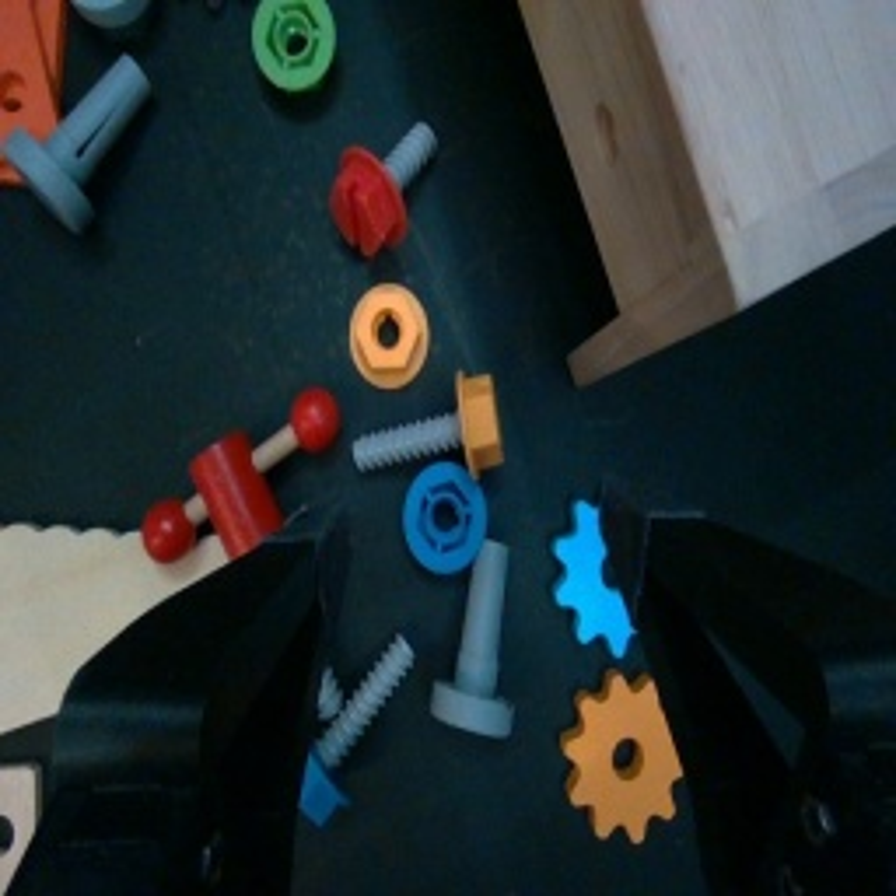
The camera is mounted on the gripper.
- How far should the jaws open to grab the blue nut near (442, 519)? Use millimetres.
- Around 35 mm.
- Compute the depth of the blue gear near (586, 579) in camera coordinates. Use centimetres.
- Around 23.3 cm.
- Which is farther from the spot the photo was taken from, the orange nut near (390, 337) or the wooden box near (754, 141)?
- The orange nut.
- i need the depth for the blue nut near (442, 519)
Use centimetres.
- Around 23.4 cm.
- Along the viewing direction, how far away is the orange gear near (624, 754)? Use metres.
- Around 0.240 m.
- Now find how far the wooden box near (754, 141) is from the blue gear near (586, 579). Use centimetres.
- Around 14.8 cm.
